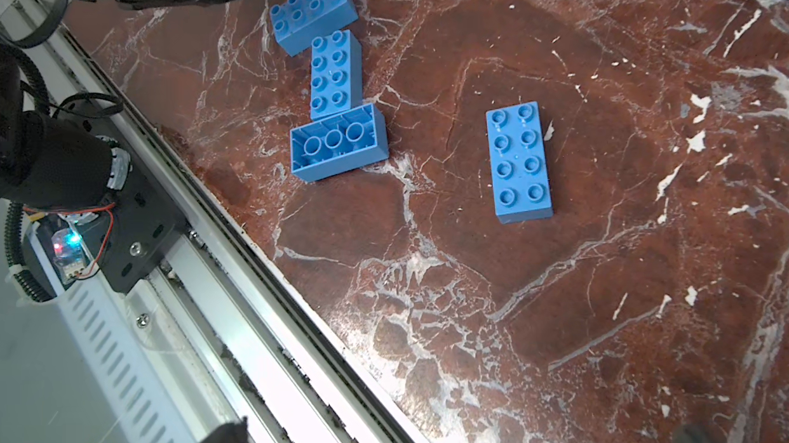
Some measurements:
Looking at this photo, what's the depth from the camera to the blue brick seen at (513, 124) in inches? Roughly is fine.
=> around 10 in
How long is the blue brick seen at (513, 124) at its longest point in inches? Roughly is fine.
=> around 3 in
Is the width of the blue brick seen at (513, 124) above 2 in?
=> no
